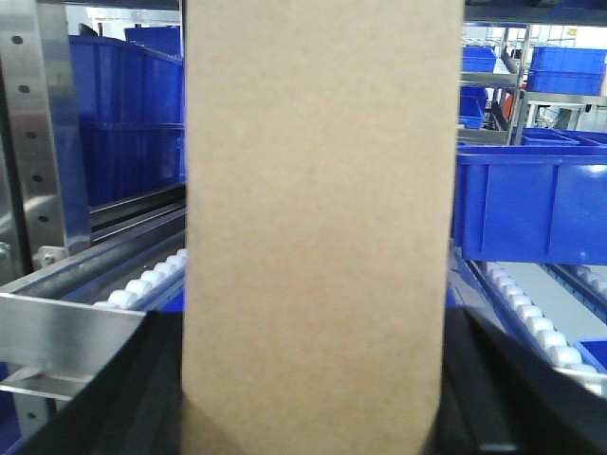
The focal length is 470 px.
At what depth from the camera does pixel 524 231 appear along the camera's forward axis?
726mm

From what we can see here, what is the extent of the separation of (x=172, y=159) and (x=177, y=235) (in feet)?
1.48

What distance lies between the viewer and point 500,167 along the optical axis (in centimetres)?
69.9

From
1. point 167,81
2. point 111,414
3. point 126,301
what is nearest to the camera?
point 111,414

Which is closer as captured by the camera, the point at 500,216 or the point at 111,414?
the point at 111,414

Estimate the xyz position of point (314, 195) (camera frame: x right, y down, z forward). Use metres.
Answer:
(0.002, -0.003, 0.076)

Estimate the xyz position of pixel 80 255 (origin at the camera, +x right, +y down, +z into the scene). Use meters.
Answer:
(-0.262, 0.051, 0.555)

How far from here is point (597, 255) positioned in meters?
0.71

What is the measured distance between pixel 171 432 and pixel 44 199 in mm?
504

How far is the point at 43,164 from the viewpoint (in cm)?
49.7

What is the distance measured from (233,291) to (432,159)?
42 mm

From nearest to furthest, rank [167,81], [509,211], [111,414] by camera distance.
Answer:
[111,414], [509,211], [167,81]

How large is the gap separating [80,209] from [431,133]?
54.8 cm

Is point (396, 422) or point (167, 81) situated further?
point (167, 81)

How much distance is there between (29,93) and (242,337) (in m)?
0.49

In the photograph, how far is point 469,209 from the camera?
72.8cm

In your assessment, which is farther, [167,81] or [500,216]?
[167,81]

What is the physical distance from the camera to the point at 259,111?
0.07 meters

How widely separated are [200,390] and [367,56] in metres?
0.07

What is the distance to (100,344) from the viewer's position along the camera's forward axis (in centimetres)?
44.0

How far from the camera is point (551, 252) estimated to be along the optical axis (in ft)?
2.39

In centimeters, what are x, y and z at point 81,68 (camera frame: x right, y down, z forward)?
(-40.2, -26.0, 85.7)

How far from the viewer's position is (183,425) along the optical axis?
0.09 m
